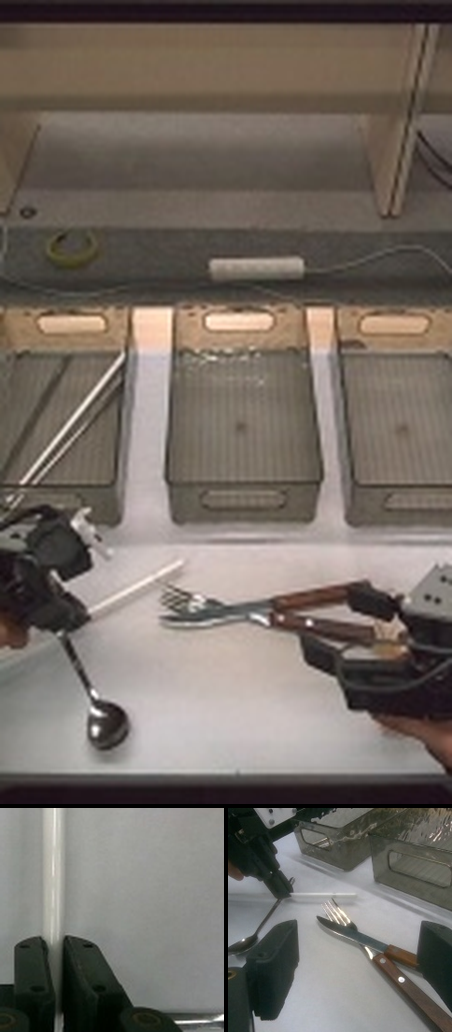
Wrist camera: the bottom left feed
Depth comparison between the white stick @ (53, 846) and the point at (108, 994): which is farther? The white stick @ (53, 846).
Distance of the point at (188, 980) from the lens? 129 mm.
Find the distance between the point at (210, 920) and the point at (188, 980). 22 mm.
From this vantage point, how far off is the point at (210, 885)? 131 mm.
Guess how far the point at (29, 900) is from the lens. 112 mm.
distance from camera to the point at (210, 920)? 131 mm.
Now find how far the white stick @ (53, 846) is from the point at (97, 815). 18 mm.
